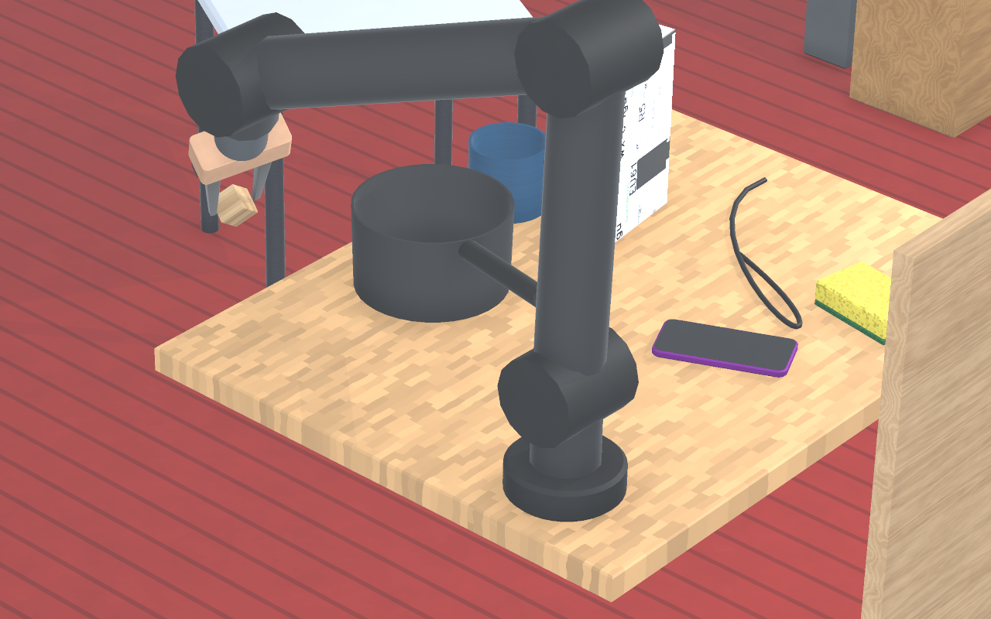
- depth of the pot seen at (434, 267): 3.58 m
- closer one (the sponge seen at (857, 299), point (382, 522)): the sponge seen at (857, 299)
- viewer distance to point (845, 434): 3.48 m
- the sponge seen at (857, 299) / the pot seen at (434, 267) distance: 0.44 m
- farthest of point (555, 29) and the phone seen at (725, 347): the phone seen at (725, 347)
- more distant of point (794, 391) / point (488, 102): point (488, 102)
